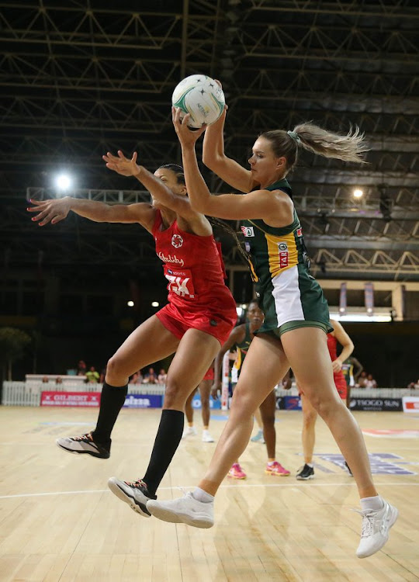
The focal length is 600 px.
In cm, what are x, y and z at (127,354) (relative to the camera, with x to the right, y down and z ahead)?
(-54, 42, 395)

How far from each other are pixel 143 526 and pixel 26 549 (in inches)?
36.7

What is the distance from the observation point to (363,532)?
312 centimetres

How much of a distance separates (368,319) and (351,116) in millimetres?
11754

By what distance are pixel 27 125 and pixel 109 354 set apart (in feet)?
47.4

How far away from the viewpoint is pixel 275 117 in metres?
20.7

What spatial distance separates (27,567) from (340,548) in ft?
6.11

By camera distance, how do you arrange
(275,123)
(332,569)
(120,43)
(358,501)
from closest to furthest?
1. (332,569)
2. (358,501)
3. (120,43)
4. (275,123)

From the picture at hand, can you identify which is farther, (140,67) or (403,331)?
(403,331)

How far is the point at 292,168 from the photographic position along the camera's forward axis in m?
3.59

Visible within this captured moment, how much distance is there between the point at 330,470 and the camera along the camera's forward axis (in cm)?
707

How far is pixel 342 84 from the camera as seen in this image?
63.5 ft

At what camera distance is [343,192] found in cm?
2397

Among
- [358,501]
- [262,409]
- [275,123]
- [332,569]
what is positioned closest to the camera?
[332,569]

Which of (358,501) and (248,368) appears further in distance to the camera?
(358,501)

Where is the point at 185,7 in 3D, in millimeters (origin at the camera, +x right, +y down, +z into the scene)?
(-597, -7148, 15141)

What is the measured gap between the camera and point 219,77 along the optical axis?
711 inches

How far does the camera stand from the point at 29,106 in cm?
2064

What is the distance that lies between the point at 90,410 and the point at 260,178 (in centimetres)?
1624

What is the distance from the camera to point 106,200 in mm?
22625

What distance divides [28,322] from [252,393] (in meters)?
28.2

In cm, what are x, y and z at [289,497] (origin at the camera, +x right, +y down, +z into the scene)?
(72, 186, 542)
